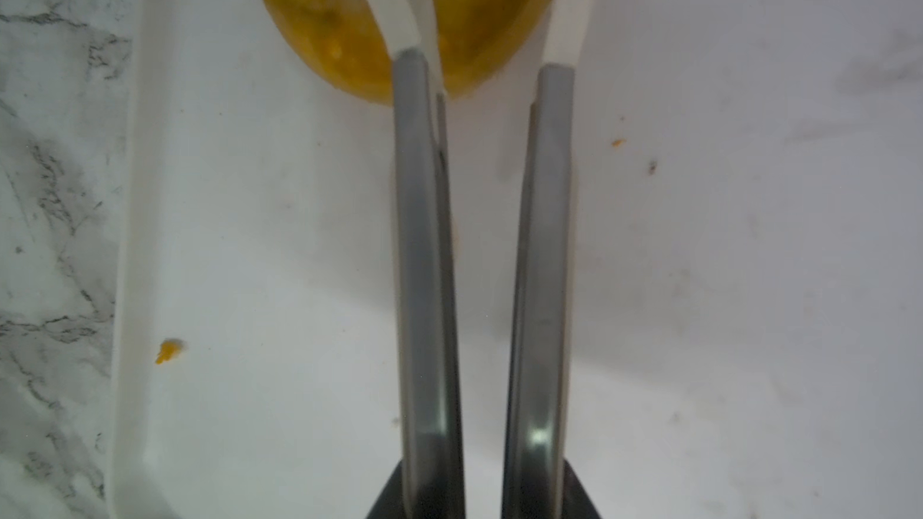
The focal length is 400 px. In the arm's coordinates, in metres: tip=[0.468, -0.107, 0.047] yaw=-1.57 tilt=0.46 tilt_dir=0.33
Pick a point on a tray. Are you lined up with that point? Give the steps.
Tray: pixel (800, 379)
Going straight down, the gripper lands at: (493, 410)
Gap right in the image ≈ 0.089 m
Gap up in the image ≈ 0.015 m
Image right, in the arm's axes = (cos(yaw), sin(yaw)) = (cos(-1.57), sin(-1.57)) = (0.001, -1.000)
Image up, in the arm's axes = (-sin(yaw), cos(yaw)) = (1.000, 0.001)
Move = gap right × image right + gap up × image up = 0.089 × (0.001, -1.000) + 0.015 × (1.000, 0.001) = (0.015, -0.089) m
Target = tip + move = (0.468, -0.107) + (0.015, -0.089) = (0.483, -0.196) m
Distance to move = √(0.015² + (-0.089)²) = 0.090 m
Lined up (within 0.02 m)? 0.090 ≥ 0.02, so no
